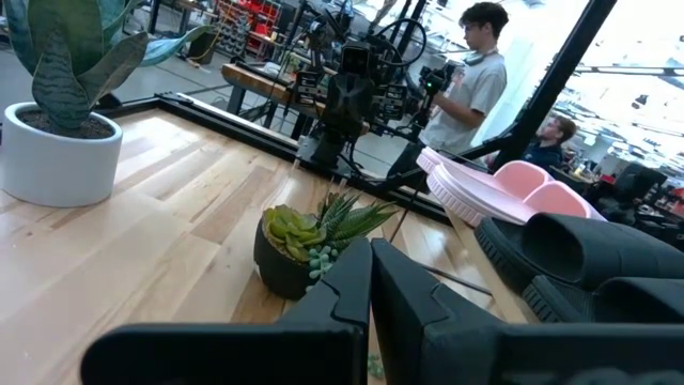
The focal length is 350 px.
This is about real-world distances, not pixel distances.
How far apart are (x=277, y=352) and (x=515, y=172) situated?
1.590 ft

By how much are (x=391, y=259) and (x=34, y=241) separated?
1.146 feet

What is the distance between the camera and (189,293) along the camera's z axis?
1.030 ft

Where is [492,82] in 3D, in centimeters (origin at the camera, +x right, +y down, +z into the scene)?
(88.0, -67.1, 205.2)

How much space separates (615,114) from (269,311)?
5305 mm

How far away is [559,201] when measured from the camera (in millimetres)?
402

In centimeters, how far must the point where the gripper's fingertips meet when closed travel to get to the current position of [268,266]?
25.0

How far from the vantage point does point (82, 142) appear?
0.33 metres

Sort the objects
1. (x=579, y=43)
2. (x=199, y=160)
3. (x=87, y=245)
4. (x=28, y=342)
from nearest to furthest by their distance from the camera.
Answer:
(x=28, y=342) < (x=87, y=245) < (x=199, y=160) < (x=579, y=43)

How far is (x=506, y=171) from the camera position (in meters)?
0.47

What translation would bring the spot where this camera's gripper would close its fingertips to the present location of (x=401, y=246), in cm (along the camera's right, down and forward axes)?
(8.8, 6.9, 49.2)

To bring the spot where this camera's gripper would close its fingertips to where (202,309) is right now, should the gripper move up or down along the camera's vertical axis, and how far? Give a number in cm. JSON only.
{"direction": "down", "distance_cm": 8.2}

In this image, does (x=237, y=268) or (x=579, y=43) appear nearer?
(x=237, y=268)

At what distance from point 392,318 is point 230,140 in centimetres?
71.7

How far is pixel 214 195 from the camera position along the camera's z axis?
0.50 meters

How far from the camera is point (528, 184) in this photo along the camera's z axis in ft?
1.44

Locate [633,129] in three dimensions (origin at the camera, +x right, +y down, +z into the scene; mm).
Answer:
(3524, -799, 4176)

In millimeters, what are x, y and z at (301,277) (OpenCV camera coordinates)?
(-41, 79, 333)

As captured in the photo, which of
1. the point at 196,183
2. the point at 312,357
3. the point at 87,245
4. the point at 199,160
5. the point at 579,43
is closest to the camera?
the point at 312,357

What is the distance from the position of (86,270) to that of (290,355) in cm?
33.7

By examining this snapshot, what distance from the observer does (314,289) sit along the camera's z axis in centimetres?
7.2

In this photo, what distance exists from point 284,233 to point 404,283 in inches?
10.60

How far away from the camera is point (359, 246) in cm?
9.7

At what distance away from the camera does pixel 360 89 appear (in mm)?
582

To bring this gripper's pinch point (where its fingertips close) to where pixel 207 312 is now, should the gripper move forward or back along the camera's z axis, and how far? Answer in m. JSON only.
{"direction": "forward", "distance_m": 0.194}

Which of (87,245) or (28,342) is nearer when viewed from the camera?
(28,342)

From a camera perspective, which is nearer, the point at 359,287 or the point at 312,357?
the point at 312,357
